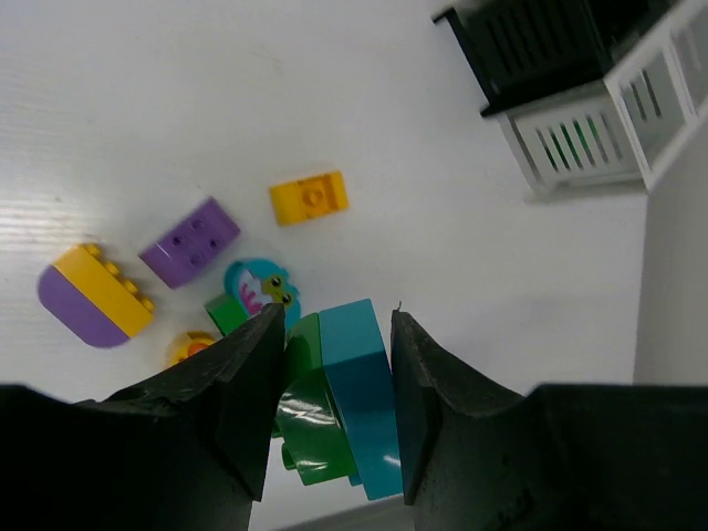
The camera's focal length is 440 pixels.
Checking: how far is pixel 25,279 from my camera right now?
Around 26.8cm.
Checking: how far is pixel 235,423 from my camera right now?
Around 8.7cm.
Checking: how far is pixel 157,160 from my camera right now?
Around 30.0cm.
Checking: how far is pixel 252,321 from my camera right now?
Around 12.7cm.
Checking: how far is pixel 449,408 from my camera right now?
Around 6.4cm.
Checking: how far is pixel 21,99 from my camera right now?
Around 26.1cm.
